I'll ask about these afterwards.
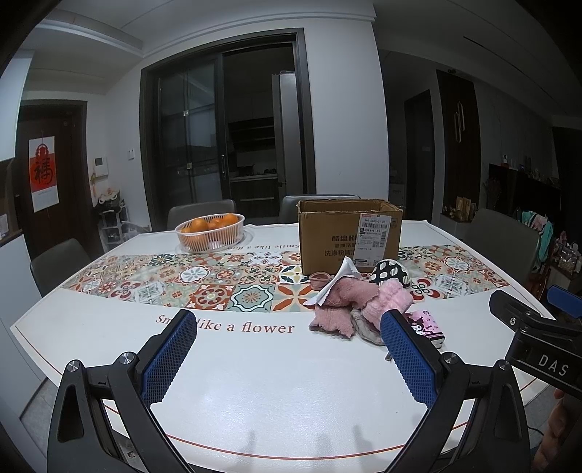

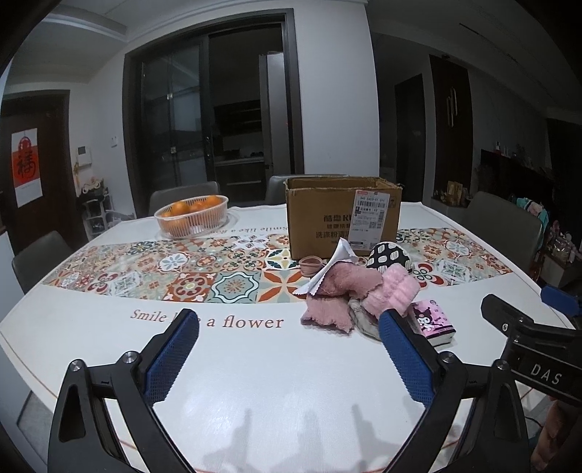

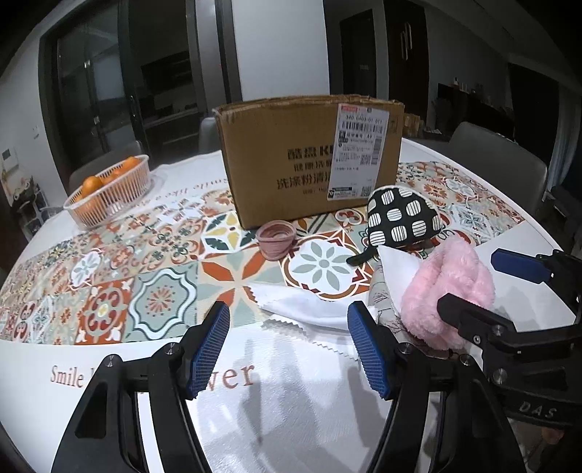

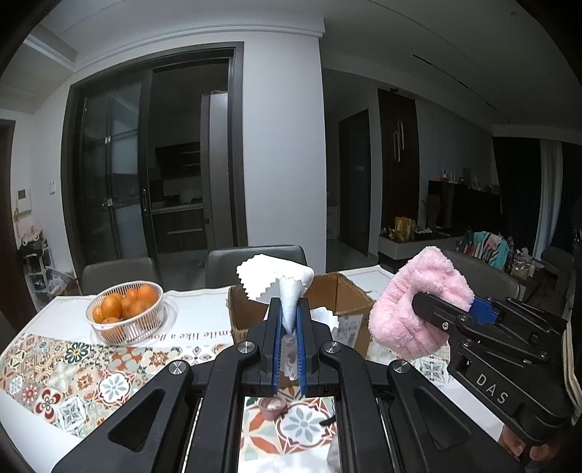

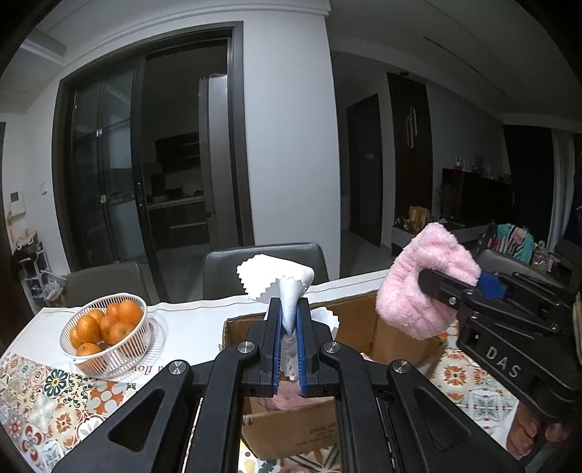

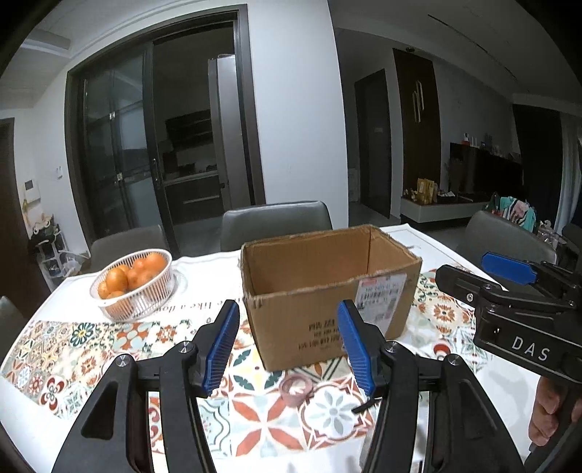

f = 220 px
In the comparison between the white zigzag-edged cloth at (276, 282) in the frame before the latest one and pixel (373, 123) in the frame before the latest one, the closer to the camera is the white zigzag-edged cloth at (276, 282) in the frame before the latest one.
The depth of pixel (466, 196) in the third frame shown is 0.329 meters.
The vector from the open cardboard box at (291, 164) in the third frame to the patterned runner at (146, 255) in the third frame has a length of 0.228 meters.
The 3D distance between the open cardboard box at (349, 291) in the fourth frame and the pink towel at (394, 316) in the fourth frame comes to 0.278 meters.
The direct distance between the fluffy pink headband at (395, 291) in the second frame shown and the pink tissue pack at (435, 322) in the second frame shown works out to 0.080 meters.
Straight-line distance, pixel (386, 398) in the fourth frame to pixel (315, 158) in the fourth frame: 1.587 meters.
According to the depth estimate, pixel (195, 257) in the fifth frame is 2.771 meters from the camera.
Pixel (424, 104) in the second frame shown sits 2.049 meters from the camera.
